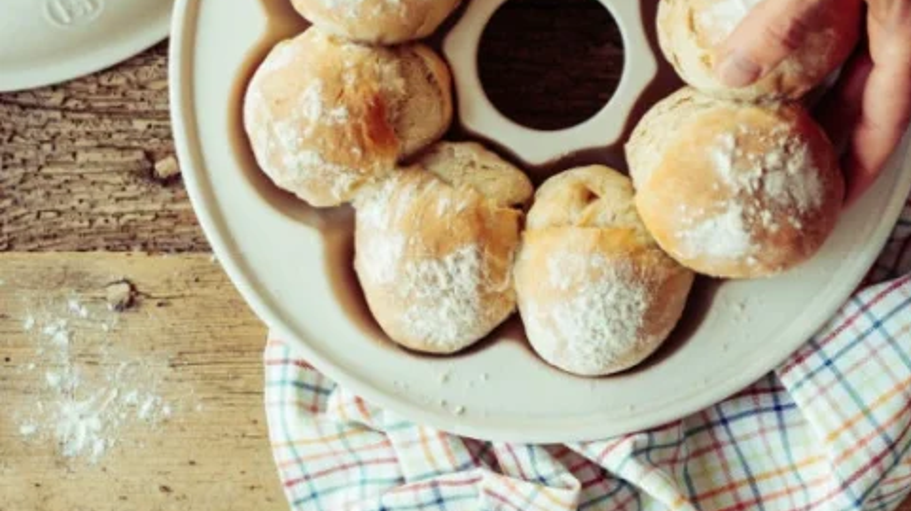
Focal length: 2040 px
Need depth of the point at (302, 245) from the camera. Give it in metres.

0.888 m.

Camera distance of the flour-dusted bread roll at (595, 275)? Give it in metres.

0.842 m.

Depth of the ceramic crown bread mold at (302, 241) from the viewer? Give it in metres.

0.887 m.

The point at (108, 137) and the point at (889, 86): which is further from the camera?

The point at (108, 137).

